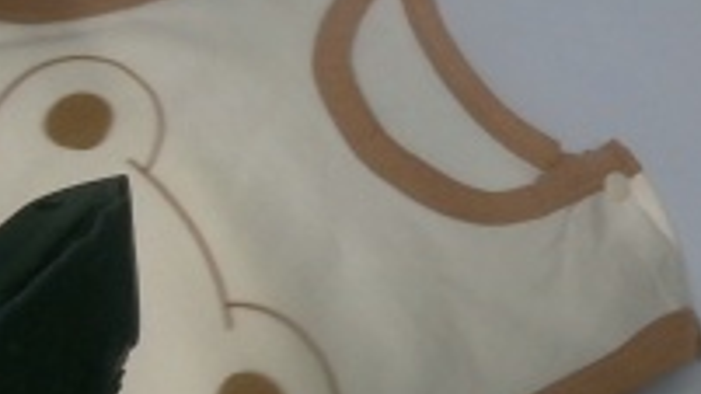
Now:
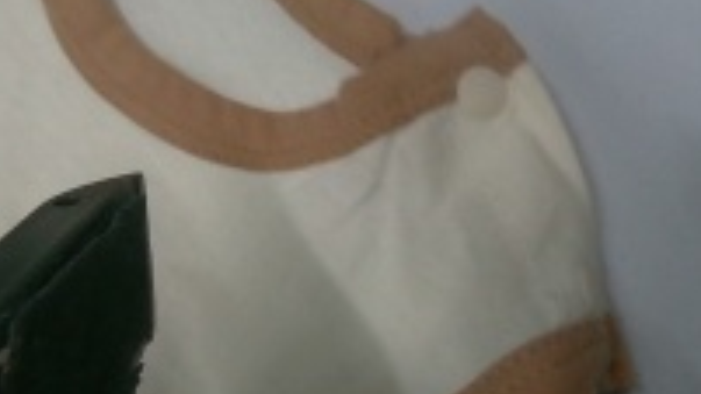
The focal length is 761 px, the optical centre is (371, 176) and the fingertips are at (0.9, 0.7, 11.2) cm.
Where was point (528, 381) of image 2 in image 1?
[653, 344]
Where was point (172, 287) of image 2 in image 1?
[438, 289]
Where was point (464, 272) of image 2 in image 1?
[617, 283]
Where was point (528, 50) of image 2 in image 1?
[641, 164]
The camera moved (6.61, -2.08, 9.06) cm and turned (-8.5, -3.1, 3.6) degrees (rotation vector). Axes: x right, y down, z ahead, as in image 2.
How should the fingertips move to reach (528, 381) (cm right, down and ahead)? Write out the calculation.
In image 1: (653, 344)
Lens distortion: small
Corrected for the turn = (653, 344) rotated by (8.5, 3.1, -3.6) degrees = (701, 212)
Shift in x = 701 − 528 = 173 px
Pixels from centre = 701 − 371 = 330 px
Depth = (focal length × move right − pixels from centre × move ahead) ÷ shift = (761 × 6.61 − 330 × 9.06) ÷ 173 = (5030.21 − 2989.8) ÷ 173 = 2040.41 ÷ 173 = 11.8 cm
Right of the camera = (x − centre x) × depth ÷ focal length = (528 − 371) × 11.8 ÷ 761 = 2.4 cm
Down from the camera = (y − centre y) × depth ÷ focal length = (381 − 176) × 11.8 ÷ 761 = 3.2 cm
From the fingertips = (right, down, depth) − fingertips = (2.4, 3.2, 11.8) − (0.9, 0.7, 11.2) = (1.5, 2.5, 0.6) cm
If I closed now, would that point be between the fingertips? no
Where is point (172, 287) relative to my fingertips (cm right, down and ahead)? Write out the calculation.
In image 1: (438, 289)
Lens distortion: small
Corrected for the turn = (438, 289) rotated by (8.5, 3.1, -3.6) degrees = (482, 170)
Shift in x = 482 − 172 = 310 px
Pixels from centre = 482 − 371 = 111 px
Depth = (focal length × move right − pixels from centre × move ahead) ÷ shift = (761 × 6.61 − 111 × 9.06) ÷ 310 = (5030.21 − 1005.66) ÷ 310 = 4024.55 ÷ 310 = 13.0 cm
Right of the camera = (x − centre x) × depth ÷ focal length = (172 − 371) × 13.0 ÷ 761 = -3.4 cm
Down from the camera = (y − centre y) × depth ÷ focal length = (287 − 176) × 13.0 ÷ 761 = 1.9 cm
From the fingertips = (right, down, depth) − fingertips = (-3.4, 1.9, 13.0) − (0.9, 0.7, 11.2) = (-4.3, 1.2, 1.8) cm
If I closed now, would that point be between the fingertips? maybe
